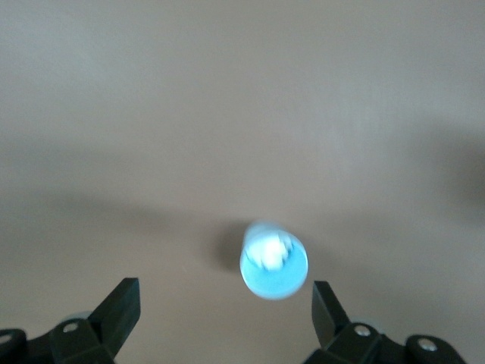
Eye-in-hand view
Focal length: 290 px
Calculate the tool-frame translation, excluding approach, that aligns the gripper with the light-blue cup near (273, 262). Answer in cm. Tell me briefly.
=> It's 4.8 cm to the right and 5.7 cm down.
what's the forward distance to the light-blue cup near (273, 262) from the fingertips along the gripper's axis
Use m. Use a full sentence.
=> The axial distance from the jaws to the light-blue cup near (273, 262) is 0.216 m.
